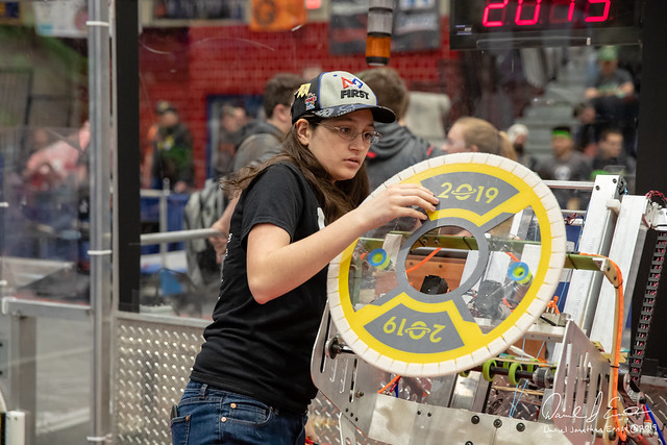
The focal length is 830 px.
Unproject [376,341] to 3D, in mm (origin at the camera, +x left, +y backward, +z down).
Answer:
(-96, -1846, 263)

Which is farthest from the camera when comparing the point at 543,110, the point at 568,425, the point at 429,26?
the point at 543,110

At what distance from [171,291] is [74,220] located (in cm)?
61

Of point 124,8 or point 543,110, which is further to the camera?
point 543,110

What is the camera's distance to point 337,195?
2.16m

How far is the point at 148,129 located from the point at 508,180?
2975 mm

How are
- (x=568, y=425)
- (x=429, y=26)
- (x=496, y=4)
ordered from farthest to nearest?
(x=429, y=26)
(x=496, y=4)
(x=568, y=425)

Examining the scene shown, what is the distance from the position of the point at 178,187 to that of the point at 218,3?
1.14 metres

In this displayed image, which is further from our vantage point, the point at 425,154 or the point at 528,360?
the point at 425,154

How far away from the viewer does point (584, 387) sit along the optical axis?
6.18 feet

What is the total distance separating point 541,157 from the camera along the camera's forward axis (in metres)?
5.44

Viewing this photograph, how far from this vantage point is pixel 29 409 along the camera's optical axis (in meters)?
4.22

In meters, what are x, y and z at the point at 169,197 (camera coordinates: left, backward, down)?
(1.00, -5.06, -0.15)

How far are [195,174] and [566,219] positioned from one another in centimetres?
323

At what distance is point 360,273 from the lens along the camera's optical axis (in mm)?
1966

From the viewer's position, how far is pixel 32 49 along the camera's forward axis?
4297mm

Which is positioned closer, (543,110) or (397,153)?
(397,153)

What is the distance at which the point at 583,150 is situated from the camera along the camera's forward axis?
4.68 metres

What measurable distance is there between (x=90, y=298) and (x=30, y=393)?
657 millimetres

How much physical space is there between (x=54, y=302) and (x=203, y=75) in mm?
1675

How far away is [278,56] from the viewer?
4633 mm

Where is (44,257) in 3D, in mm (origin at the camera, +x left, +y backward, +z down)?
(1477, -4262, 181)

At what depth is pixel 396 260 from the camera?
1944 mm
